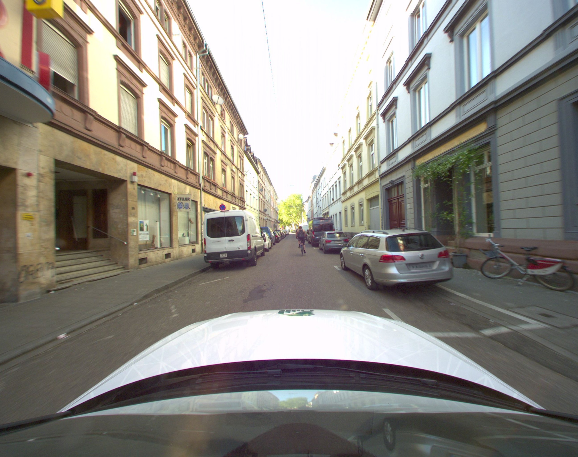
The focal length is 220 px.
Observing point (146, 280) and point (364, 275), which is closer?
point (364, 275)

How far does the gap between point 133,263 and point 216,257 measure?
10.1ft

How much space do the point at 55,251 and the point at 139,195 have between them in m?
4.41

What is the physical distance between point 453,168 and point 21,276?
11924mm

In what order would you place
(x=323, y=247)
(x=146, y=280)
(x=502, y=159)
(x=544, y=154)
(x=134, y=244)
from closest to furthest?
(x=544, y=154)
(x=502, y=159)
(x=146, y=280)
(x=134, y=244)
(x=323, y=247)

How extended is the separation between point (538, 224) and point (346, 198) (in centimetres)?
1746

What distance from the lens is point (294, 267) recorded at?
8.78m

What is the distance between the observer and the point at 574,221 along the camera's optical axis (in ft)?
14.3

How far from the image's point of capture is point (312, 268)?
27.8 ft

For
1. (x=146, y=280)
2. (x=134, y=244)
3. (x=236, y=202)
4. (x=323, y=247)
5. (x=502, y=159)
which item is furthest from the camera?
(x=236, y=202)

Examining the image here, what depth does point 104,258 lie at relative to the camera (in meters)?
8.07

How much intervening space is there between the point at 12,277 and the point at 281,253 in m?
11.0

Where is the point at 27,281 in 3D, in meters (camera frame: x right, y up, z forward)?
(-6.05, -1.22, 4.92)

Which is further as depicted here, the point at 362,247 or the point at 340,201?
the point at 340,201

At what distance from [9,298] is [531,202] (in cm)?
1216

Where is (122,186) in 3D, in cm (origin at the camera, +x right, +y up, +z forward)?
(-646, 151, 820)

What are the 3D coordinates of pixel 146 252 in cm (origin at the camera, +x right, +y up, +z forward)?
(-618, -103, 912)

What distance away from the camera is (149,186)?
9.48 meters

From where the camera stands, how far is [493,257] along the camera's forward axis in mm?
5445

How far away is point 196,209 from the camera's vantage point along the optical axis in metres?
14.1

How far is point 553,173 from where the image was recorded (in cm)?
466

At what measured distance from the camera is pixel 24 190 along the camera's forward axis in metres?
4.92

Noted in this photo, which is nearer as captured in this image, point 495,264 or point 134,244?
point 495,264
